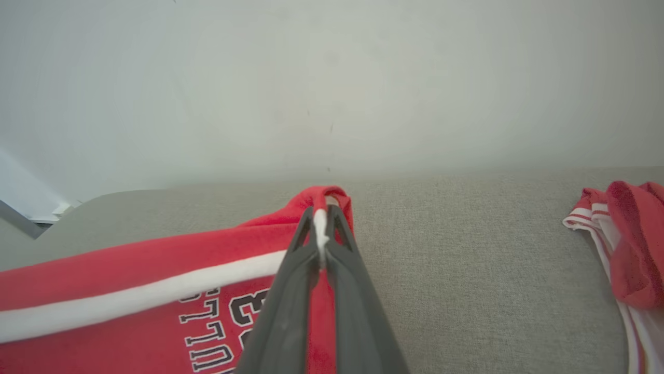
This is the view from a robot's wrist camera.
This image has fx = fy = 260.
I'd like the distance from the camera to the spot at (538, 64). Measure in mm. 312
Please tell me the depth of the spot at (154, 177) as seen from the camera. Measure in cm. 65.3
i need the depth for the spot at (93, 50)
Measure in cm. 44.7
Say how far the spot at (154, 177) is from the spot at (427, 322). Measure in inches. 28.7
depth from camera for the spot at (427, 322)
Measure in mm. 183
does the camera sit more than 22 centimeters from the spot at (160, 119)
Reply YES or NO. YES.
